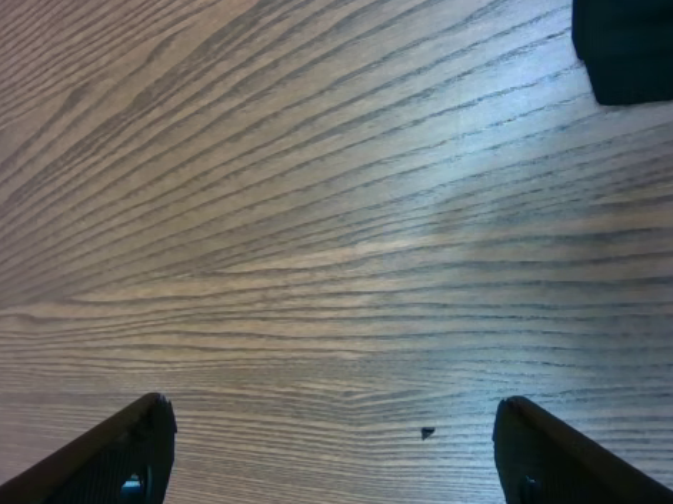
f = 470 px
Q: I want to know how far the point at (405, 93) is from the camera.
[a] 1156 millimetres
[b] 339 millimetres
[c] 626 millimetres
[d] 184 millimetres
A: d
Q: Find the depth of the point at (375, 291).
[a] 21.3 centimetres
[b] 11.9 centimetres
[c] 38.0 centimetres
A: a
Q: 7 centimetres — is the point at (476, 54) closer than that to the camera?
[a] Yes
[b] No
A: b
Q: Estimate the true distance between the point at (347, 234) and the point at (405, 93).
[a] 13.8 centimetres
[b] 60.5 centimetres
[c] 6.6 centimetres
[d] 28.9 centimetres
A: c
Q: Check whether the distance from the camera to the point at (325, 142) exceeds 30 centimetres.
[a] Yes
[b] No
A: b
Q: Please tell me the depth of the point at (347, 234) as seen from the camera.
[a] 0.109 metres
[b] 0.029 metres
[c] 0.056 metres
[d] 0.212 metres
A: d
